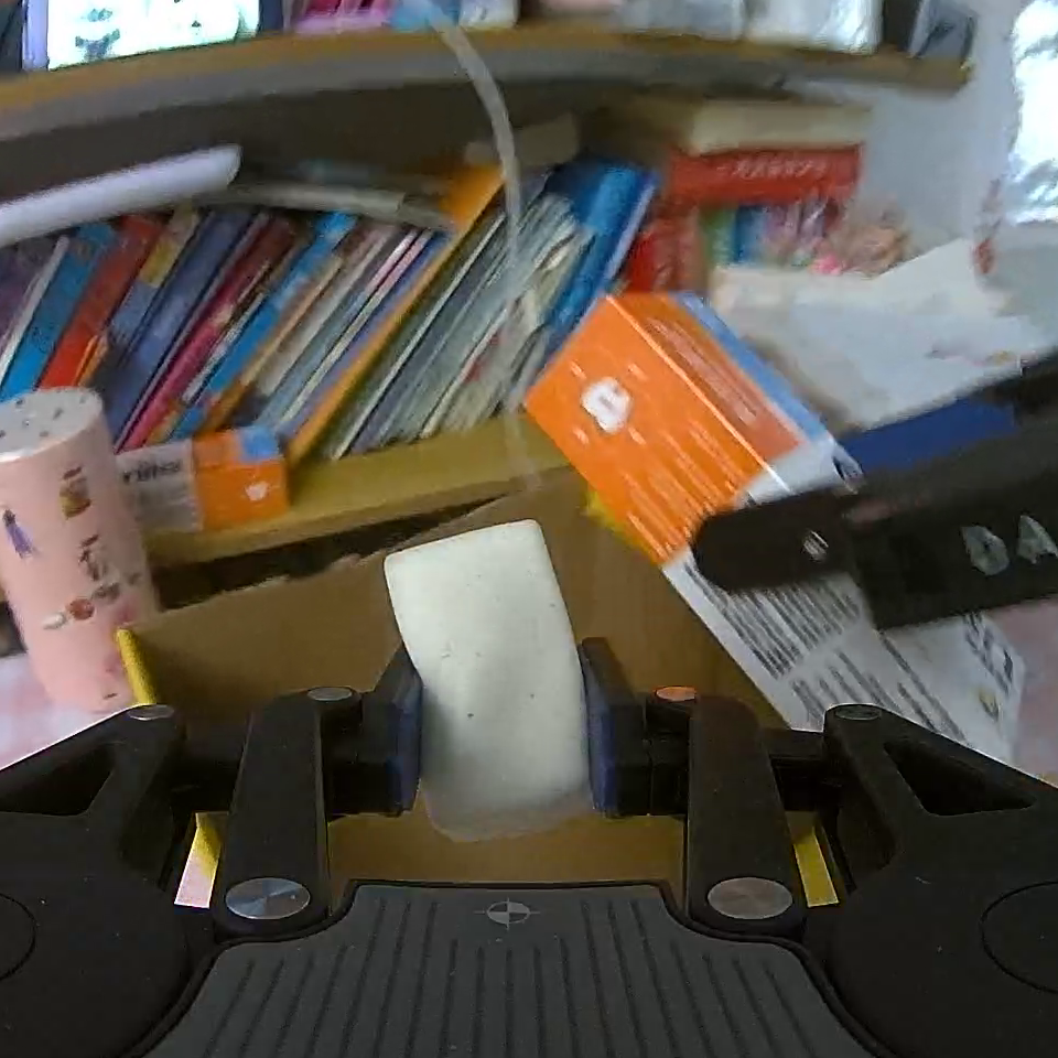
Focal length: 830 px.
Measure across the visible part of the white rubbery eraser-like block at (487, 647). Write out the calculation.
True span ≈ 5.2 cm
Edge pixels: (467, 532), (519, 832)
Span in the image = √((519 - 467)² + (832 - 532)²) = 304 px
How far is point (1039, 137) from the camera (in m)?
1.07
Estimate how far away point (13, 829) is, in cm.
6.2
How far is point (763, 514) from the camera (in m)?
0.15
